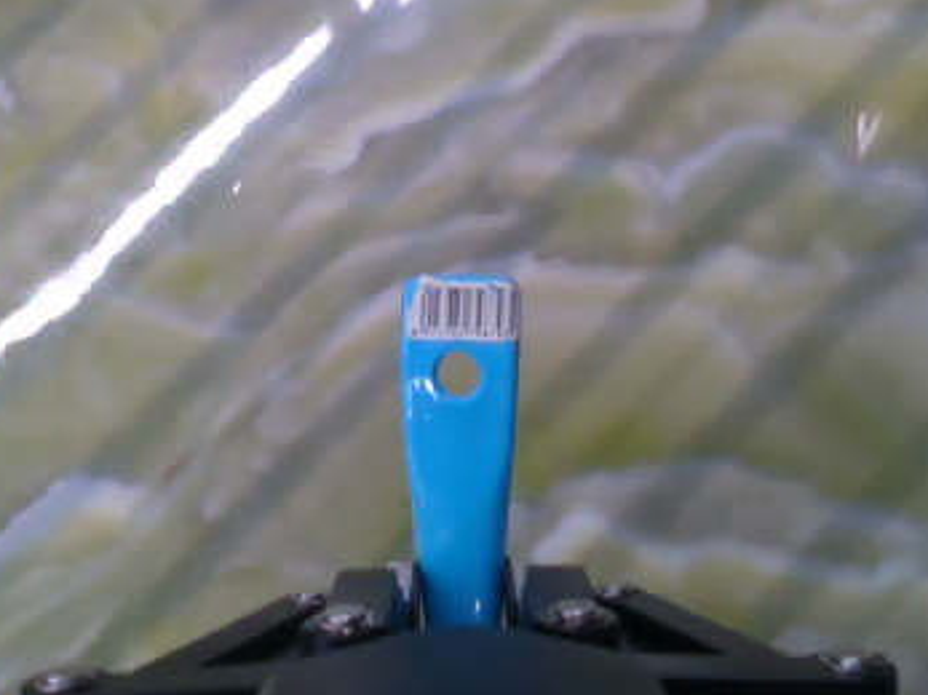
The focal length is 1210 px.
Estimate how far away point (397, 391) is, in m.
0.347
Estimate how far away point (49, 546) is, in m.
0.349
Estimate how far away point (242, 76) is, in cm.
37.2
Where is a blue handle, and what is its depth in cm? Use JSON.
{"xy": [461, 306], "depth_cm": 16.2}
